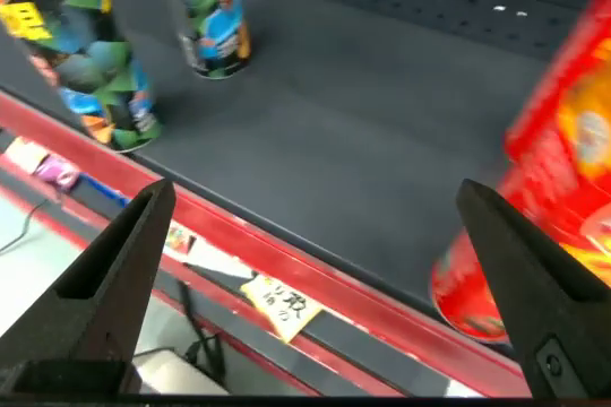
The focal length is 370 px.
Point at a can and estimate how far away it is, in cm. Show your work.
Position in the image: (85, 61)
Opposite edges: (52, 84), (120, 30)
Size in pixels = √((120 − 52)² + (84 − 30)²) = 87 px
True size ≈ 6.3 cm
Depth = focal length × true size ÷ size in pixels = 370 × 6.3 ÷ 87 = 26.8 cm
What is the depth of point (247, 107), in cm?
36.0
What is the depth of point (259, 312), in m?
0.680
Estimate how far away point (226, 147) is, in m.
0.336
